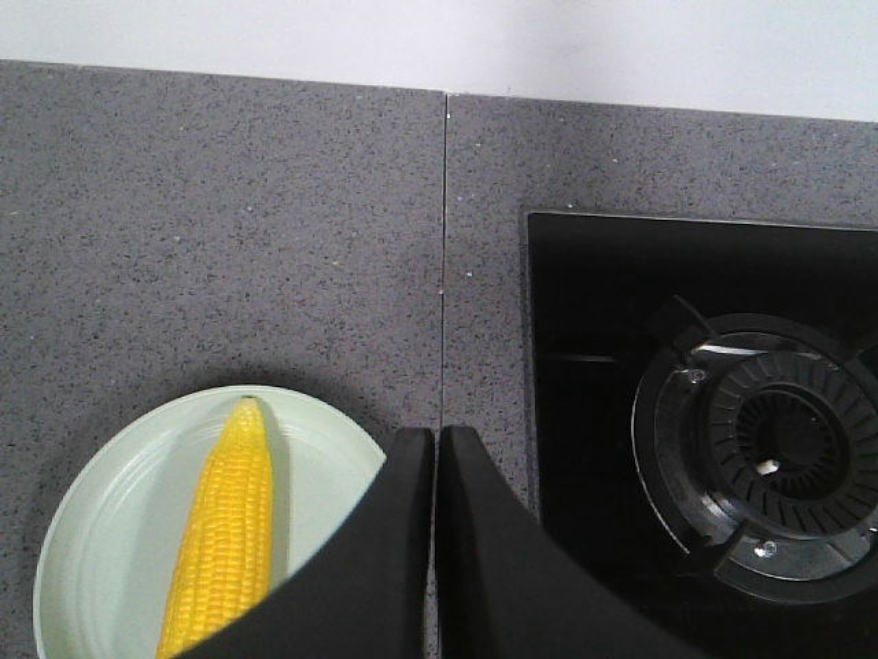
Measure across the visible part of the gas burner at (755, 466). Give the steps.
Actual span ≈ 17.4 cm
Endpoints: (755, 315), (755, 595)
Span in pixels = 595 - 315 = 280 px
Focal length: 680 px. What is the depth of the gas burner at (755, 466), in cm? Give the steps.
Distance from the camera = focal length · actual span / span in pixels = 680 · 17.4 / 280 = 42.3 cm
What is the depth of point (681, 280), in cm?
47.3
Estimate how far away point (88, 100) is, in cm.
49.2
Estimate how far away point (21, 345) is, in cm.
41.5
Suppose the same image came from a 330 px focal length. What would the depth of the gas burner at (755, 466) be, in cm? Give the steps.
Distance from the camera = focal length · actual span / span in pixels = 330 · 17.4 / 280 = 20.5 cm
